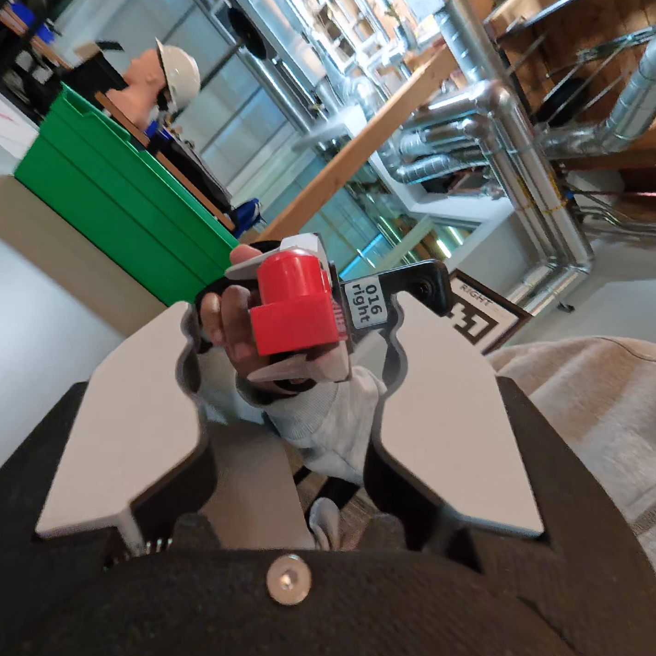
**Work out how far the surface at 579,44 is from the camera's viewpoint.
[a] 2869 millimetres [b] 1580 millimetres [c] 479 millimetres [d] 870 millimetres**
a

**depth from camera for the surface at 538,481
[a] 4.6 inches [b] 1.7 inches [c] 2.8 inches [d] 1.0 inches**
c

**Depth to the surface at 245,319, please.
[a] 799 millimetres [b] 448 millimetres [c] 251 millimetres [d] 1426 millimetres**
c

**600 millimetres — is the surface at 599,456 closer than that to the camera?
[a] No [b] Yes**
b

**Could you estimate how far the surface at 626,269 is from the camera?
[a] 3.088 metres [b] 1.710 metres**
a

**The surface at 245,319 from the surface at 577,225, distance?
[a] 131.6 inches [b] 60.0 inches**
a

